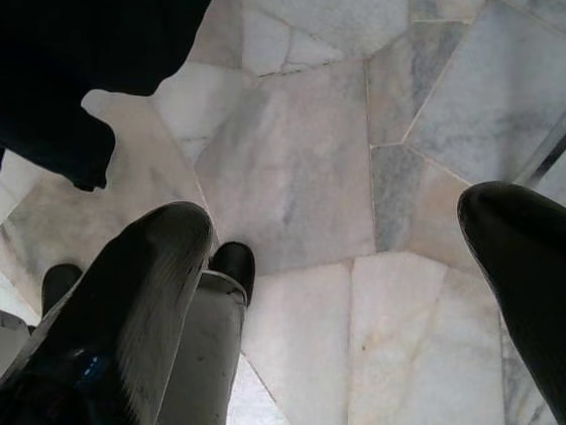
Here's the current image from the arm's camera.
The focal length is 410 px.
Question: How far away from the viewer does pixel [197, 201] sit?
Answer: 62.9 cm.

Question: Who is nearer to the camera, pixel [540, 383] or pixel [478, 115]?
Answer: Pixel [540, 383].

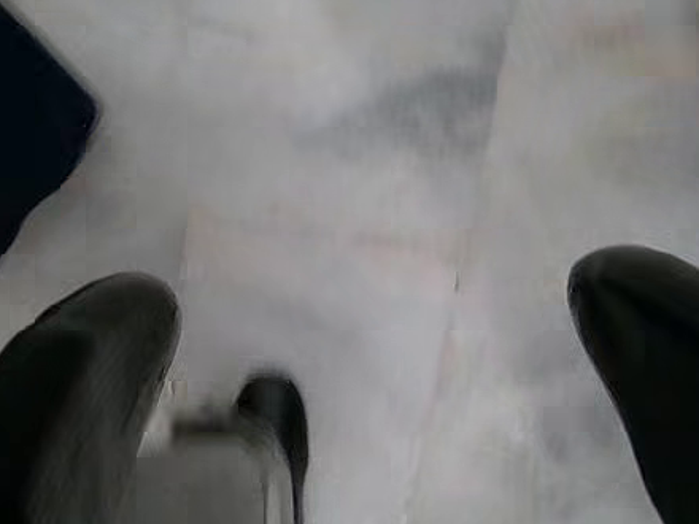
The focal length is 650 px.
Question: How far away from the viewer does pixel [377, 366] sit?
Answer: 64.2 cm.

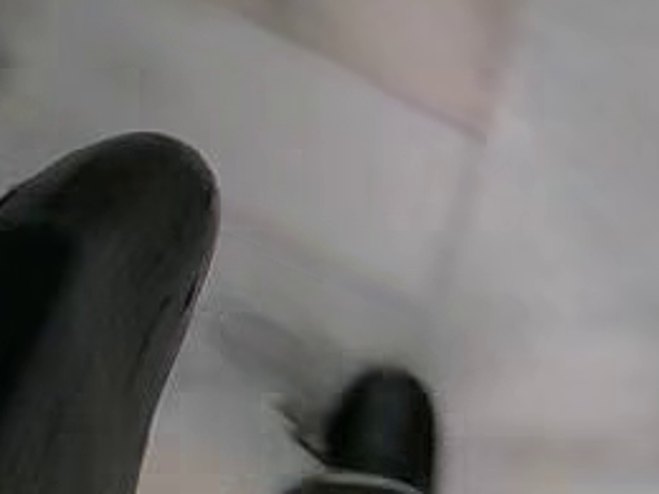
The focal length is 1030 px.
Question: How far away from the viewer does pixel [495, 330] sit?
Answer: 63.5 cm.

